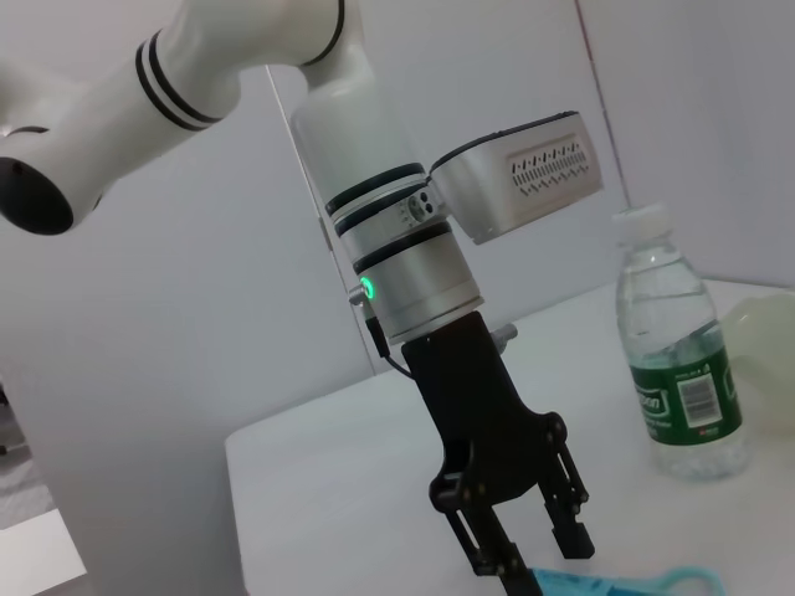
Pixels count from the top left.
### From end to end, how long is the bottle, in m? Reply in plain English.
Somewhere around 0.178 m.

